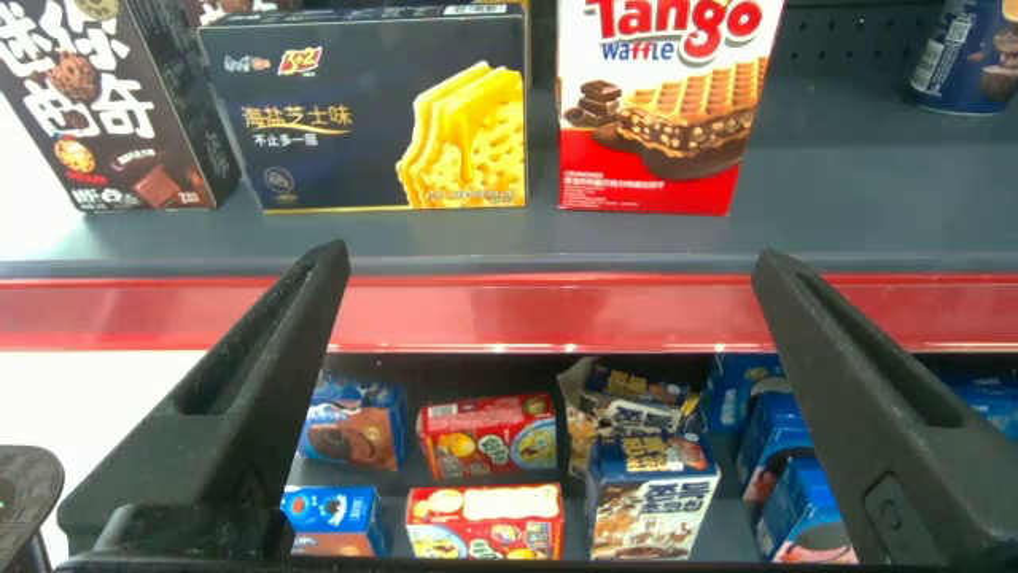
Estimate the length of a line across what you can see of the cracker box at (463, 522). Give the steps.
Physical span ≈ 15.0 cm
Opposite edges: (406, 522), (563, 522)
Apparent span = 563 − 406 = 157 px
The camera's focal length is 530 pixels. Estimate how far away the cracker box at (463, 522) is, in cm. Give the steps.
Distance from the camera = focal length × physical span / apparent span = 530 × 15.0 / 157 = 50.6 cm
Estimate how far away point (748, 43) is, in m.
0.246
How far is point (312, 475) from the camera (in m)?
0.627
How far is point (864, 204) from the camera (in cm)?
31.3
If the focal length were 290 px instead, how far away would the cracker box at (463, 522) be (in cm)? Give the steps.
Distance from the camera = focal length × physical span / apparent span = 290 × 15.0 / 157 = 27.7 cm
